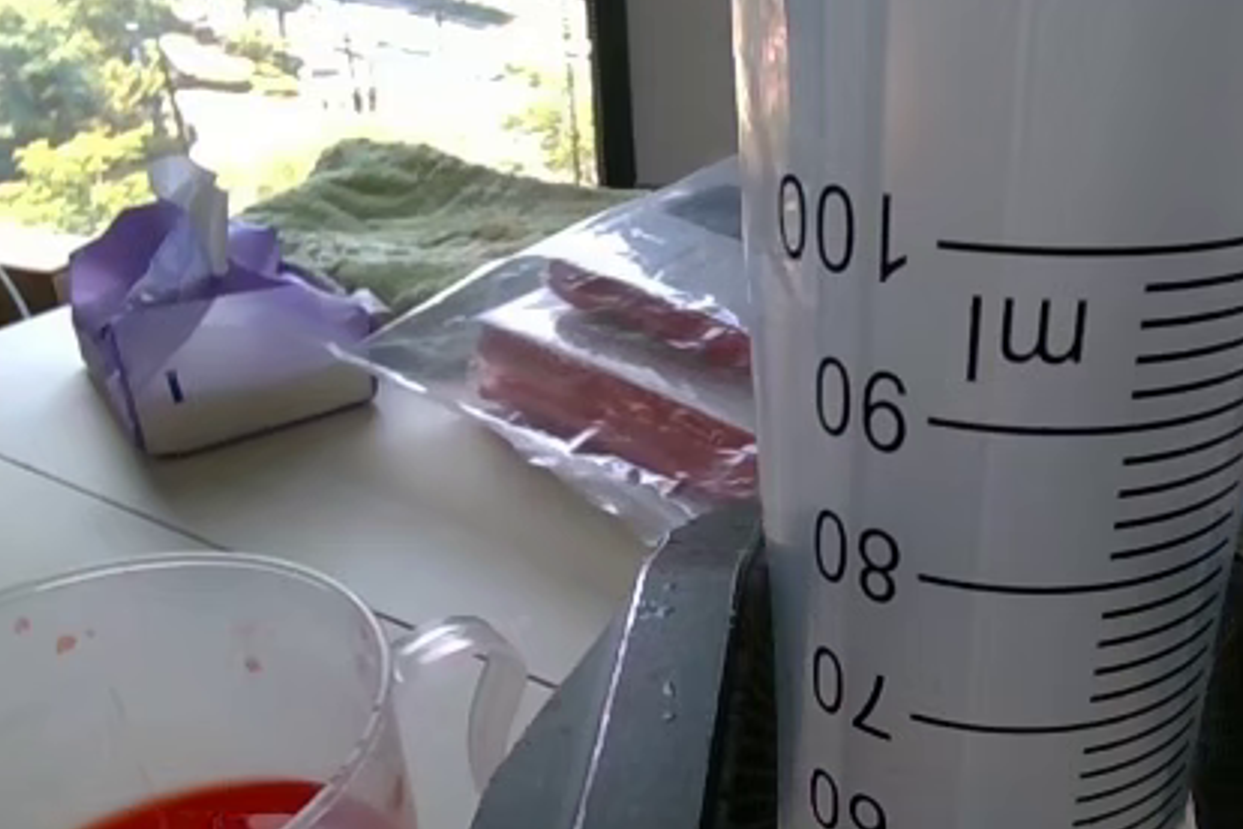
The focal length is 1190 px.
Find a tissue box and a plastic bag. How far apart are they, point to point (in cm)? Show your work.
Tissue box: at (199, 325), depth ~ 47.3 cm
Plastic bag: at (604, 355), depth ~ 44.6 cm
Offset across the image ~ 16.7 cm
Depth offset = 47.3 - 44.6 = 2.7 cm
Total distance = sqrt(offset across the image**2 + depth offset**2) = sqrt(16.7**2 + 2.7**2) = 16.9 cm
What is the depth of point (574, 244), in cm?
49.6
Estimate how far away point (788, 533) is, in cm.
7.7
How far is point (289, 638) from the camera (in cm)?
22.3
